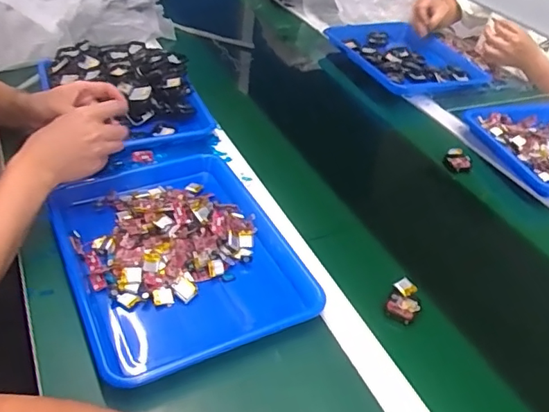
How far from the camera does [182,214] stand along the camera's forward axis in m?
0.64

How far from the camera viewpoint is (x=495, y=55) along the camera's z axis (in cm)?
110.4

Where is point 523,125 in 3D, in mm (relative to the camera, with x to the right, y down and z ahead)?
(426, -137, 899)

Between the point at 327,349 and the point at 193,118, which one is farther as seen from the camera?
the point at 193,118

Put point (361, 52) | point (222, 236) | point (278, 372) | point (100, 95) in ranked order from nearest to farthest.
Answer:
point (278, 372), point (222, 236), point (100, 95), point (361, 52)

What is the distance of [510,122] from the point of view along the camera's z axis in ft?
2.93

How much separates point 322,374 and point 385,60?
2.439ft

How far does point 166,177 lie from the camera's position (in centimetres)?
74.7

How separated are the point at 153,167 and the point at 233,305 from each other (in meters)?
0.27

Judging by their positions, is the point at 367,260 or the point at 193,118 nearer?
the point at 367,260

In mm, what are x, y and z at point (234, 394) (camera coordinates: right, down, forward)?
(-40, 191, 531)

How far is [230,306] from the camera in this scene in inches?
23.12

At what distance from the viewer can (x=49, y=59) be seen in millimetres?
957

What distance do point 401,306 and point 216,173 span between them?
0.33m

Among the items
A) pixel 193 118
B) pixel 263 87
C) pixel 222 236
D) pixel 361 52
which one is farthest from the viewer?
pixel 263 87

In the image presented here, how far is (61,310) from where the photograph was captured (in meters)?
0.59

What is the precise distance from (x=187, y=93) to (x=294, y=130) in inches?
33.58

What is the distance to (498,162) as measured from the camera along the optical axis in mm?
865

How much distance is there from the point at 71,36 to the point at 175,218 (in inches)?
21.70

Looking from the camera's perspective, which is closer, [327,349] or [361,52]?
[327,349]

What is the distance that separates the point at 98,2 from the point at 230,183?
1.705ft

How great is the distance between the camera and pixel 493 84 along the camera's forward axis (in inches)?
42.08

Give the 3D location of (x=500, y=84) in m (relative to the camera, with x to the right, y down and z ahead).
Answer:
(0.465, -0.248, 1.077)
